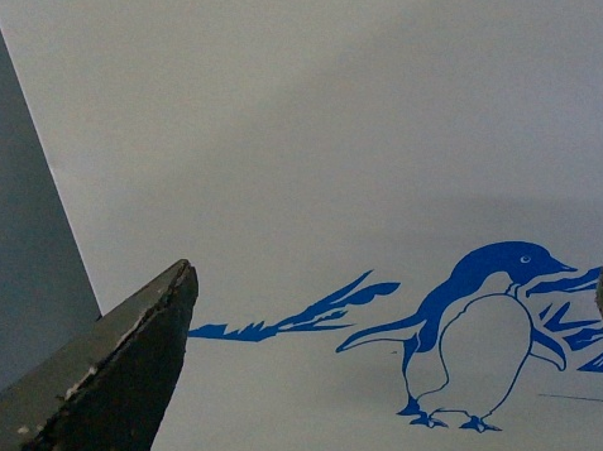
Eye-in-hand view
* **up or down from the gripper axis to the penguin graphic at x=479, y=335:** down
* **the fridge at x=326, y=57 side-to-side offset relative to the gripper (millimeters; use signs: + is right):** -18
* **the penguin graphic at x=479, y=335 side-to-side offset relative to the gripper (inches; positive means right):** +2.1
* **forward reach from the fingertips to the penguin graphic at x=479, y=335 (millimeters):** 94
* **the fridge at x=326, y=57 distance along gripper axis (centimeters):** 10.6
